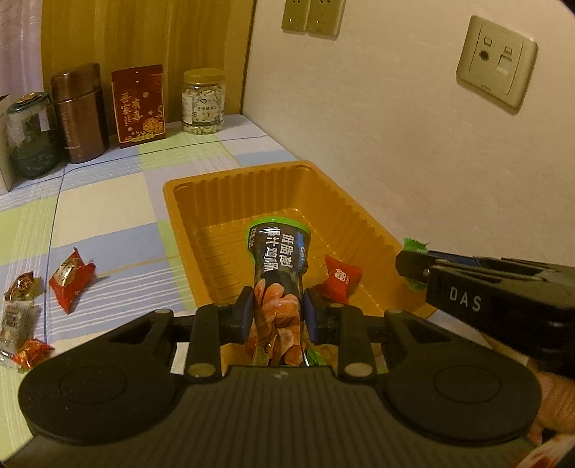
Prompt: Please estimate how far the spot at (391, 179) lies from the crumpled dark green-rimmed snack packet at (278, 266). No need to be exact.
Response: approximately 0.27 m

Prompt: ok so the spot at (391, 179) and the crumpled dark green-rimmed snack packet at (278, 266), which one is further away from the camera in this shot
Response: the spot at (391, 179)

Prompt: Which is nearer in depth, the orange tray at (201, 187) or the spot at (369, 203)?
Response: the orange tray at (201, 187)

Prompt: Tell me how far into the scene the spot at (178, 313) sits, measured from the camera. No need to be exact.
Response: approximately 0.25 m

